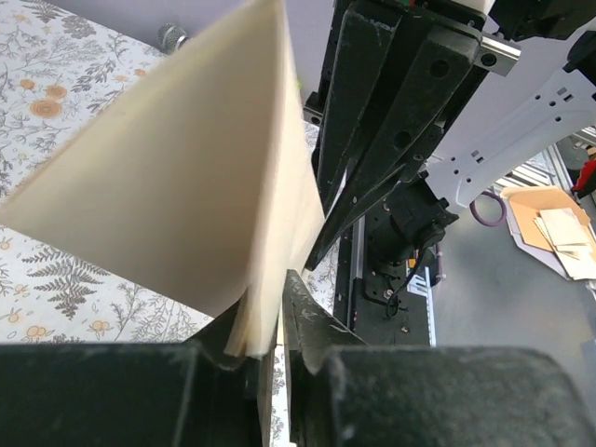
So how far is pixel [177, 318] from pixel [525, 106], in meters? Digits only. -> 0.468
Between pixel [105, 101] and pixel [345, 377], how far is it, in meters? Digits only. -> 0.680
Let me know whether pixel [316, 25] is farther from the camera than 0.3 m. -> yes
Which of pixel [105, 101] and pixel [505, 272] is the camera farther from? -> pixel [505, 272]
